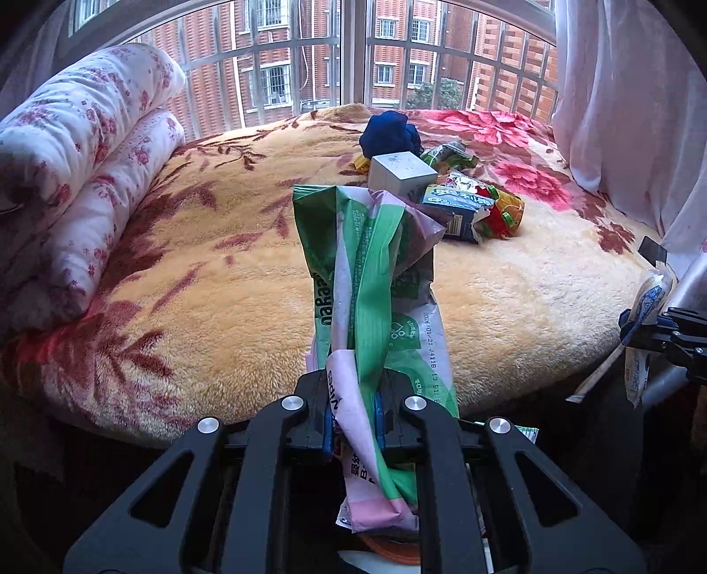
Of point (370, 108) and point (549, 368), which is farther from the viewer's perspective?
point (370, 108)

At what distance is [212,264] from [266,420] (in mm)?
214

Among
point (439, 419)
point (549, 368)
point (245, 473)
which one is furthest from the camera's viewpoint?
point (549, 368)

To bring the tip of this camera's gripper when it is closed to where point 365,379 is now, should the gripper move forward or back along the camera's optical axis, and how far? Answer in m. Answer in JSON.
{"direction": "back", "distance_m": 0.050}

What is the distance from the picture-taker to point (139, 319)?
0.189m

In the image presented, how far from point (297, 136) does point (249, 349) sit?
47.4 centimetres

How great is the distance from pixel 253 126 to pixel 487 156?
2.175 feet

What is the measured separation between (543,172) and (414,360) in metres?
0.613

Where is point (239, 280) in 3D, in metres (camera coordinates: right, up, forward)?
(-0.104, 0.006, 0.230)

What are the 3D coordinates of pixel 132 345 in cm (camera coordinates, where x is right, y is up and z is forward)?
(-19.4, -5.0, 17.3)

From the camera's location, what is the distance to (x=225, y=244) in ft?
0.942

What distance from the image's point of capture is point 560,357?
195 millimetres

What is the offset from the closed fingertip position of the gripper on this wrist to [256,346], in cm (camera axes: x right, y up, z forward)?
(-7.2, -0.9, 5.6)

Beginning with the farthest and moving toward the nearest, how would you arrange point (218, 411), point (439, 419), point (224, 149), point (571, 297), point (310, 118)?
point (310, 118) > point (224, 149) > point (571, 297) > point (218, 411) > point (439, 419)

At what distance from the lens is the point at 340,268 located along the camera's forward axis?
9.7 cm

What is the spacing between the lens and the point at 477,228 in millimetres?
288

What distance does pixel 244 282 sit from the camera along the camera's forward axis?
0.743ft

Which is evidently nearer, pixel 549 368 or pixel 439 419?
pixel 439 419

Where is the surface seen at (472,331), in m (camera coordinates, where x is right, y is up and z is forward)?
(0.091, -0.035, 0.198)

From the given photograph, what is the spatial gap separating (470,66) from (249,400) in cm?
101.0

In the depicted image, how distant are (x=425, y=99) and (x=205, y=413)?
37.10 inches

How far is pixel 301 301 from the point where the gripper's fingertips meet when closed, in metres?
0.101

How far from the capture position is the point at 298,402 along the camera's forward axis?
77 mm

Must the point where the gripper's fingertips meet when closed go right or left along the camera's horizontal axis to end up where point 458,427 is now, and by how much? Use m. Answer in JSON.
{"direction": "right", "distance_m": 0.031}

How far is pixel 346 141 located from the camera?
482mm

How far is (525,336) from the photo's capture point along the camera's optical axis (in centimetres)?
19.5

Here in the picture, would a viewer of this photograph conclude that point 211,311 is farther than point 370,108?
No
